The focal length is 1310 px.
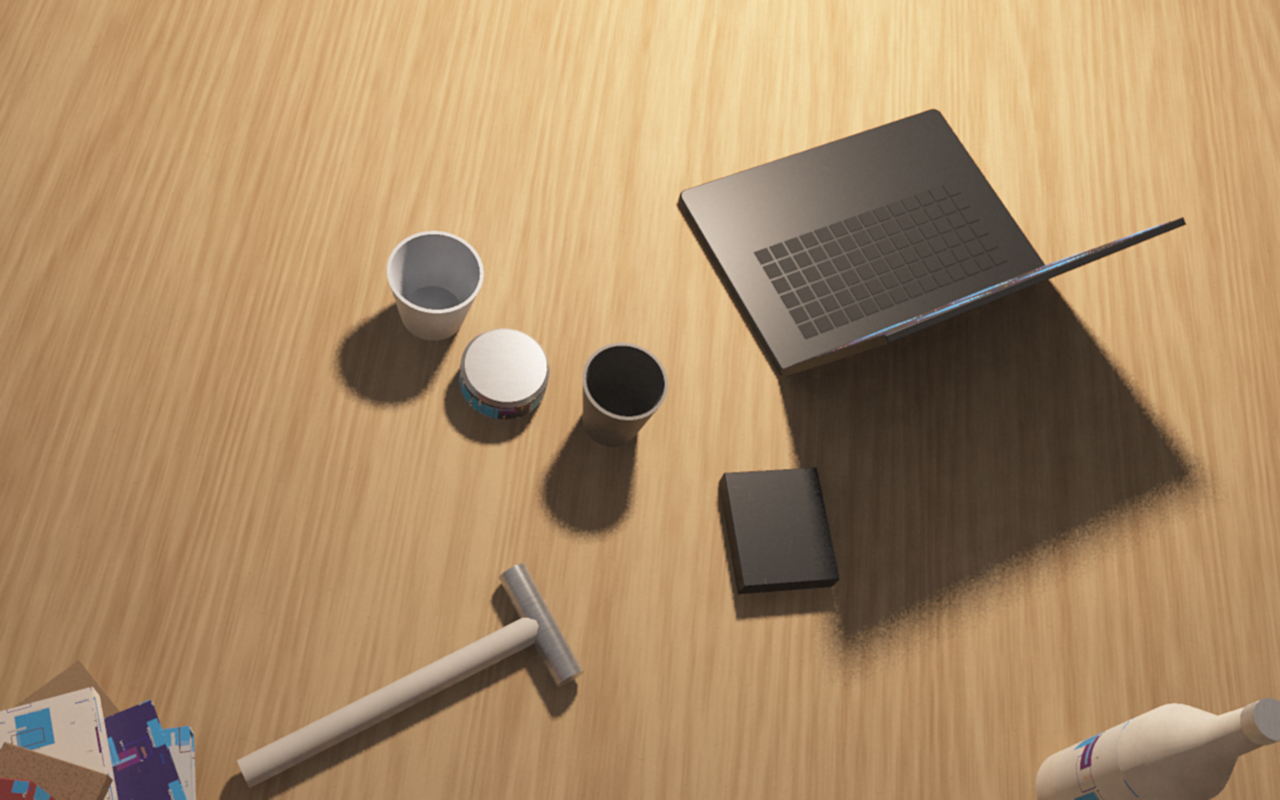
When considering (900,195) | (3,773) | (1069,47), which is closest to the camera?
(3,773)

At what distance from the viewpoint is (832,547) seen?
1.23 metres

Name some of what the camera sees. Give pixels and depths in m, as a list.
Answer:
- box (778, 530): 1.228 m
- laptop (868, 241): 1.409 m

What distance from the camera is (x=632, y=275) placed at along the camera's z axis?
1354 mm

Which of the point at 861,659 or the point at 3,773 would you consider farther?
the point at 861,659

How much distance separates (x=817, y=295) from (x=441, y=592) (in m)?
0.50

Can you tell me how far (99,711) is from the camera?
996 millimetres

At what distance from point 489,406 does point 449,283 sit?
0.475 ft

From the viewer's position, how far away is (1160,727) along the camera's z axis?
3.331 ft

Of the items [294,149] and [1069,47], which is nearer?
[294,149]

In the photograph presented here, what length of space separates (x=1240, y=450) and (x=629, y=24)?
81.5cm

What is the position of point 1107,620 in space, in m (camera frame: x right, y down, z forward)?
(0.453, 0.214, 1.273)

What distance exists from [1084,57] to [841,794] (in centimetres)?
96.0

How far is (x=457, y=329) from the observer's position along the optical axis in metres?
1.28

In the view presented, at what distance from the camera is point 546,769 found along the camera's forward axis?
44.07 inches

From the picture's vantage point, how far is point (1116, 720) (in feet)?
4.03

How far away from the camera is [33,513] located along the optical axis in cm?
114.0

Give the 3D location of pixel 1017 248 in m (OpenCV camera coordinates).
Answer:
(0.414, -0.166, 1.441)
